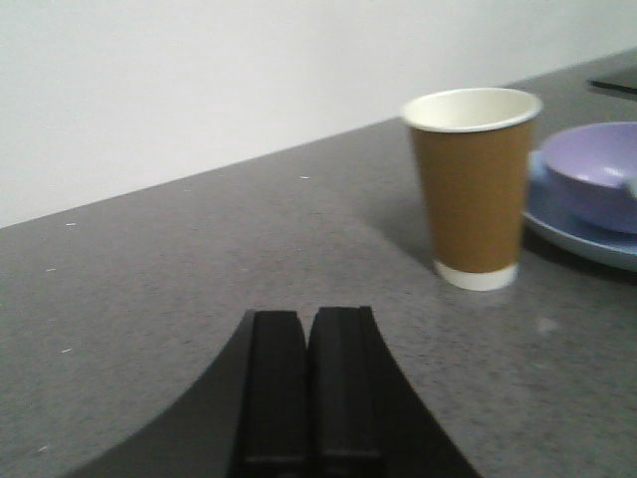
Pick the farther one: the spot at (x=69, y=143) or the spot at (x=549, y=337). the spot at (x=69, y=143)
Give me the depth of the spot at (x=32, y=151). 23.8 inches
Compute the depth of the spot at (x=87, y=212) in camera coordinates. 24.8 inches
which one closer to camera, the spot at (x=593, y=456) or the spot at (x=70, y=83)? the spot at (x=593, y=456)
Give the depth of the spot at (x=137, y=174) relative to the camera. 26.0 inches
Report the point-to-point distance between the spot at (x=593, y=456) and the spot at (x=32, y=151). 24.8 inches
